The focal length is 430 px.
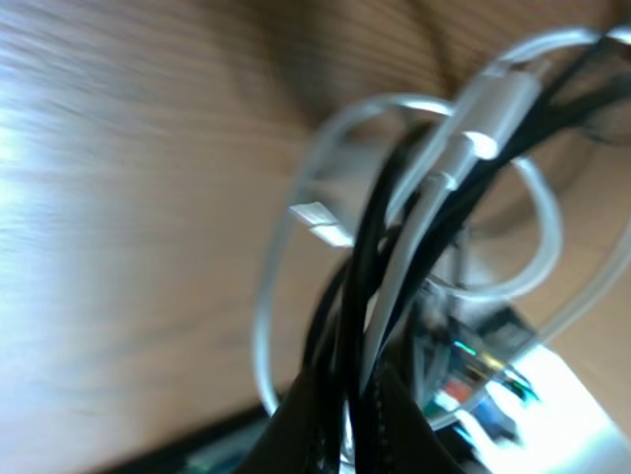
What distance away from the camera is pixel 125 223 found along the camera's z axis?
130 millimetres

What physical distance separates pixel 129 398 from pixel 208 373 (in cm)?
4.9

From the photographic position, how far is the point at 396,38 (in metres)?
0.127

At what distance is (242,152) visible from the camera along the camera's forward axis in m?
0.131

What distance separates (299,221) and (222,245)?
0.113 ft

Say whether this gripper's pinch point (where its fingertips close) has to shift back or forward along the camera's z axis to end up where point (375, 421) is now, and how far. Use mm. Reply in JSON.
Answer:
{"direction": "back", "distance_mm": 24}

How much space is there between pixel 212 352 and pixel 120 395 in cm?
5.0

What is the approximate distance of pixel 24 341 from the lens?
0.493 feet

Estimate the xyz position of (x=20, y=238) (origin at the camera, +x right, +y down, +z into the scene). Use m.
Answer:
(-0.075, 0.000, 0.115)

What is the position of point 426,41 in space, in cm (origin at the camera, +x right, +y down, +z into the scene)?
(3.6, -6.3, 13.5)

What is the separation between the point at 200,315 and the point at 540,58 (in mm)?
193

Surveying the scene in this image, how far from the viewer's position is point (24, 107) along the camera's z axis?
0.089 metres

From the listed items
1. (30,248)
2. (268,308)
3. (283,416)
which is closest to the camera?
(283,416)

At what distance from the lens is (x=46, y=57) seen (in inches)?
3.31

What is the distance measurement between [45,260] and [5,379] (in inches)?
2.73

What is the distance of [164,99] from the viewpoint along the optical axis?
0.104 m

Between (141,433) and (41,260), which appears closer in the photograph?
(41,260)

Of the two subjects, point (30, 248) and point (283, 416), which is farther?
point (30, 248)

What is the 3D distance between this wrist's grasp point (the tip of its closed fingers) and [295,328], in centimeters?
20.1

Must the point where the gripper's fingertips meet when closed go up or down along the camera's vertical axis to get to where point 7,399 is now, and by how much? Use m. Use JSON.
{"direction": "down", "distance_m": 0.029}

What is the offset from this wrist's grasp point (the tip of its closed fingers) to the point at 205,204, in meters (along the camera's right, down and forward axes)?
(-0.042, -0.044, 0.047)

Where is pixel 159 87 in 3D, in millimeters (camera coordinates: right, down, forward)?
(-36, -34, 101)

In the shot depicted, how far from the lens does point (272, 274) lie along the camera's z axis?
210mm

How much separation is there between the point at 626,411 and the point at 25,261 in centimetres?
99.6

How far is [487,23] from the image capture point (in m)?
0.143

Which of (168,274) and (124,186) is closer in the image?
(124,186)

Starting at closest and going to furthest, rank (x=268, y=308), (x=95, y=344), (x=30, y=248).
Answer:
(x=30, y=248) < (x=95, y=344) < (x=268, y=308)
